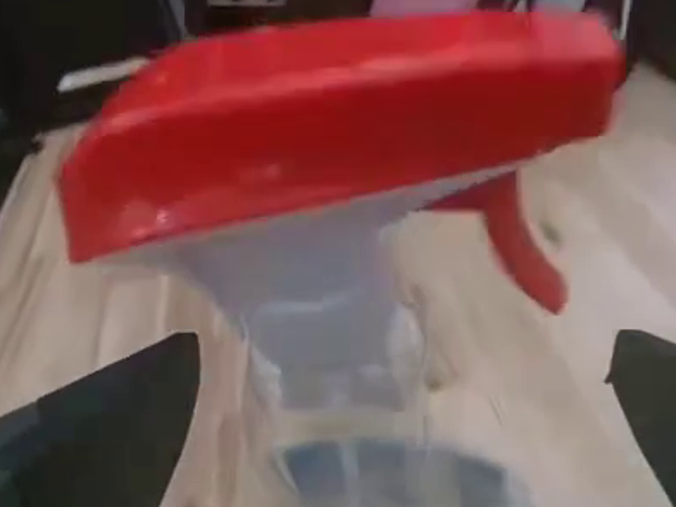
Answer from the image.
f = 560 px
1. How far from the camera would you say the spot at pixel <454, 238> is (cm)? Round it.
~45 centimeters.
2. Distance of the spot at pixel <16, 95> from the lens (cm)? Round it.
~71 centimeters.
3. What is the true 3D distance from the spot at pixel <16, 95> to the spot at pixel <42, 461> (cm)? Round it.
~78 centimeters.
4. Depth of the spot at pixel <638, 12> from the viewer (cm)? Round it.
~53 centimeters.
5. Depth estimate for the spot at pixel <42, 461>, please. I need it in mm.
~61 millimeters.
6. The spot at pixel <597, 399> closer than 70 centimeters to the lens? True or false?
True.
